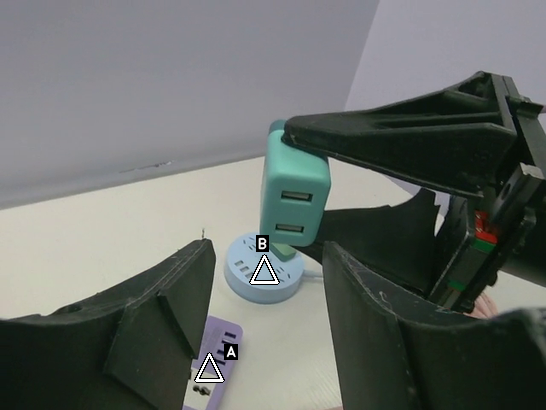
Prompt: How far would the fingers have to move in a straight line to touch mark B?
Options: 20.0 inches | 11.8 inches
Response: 11.8 inches

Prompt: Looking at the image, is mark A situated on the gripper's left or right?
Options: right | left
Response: left

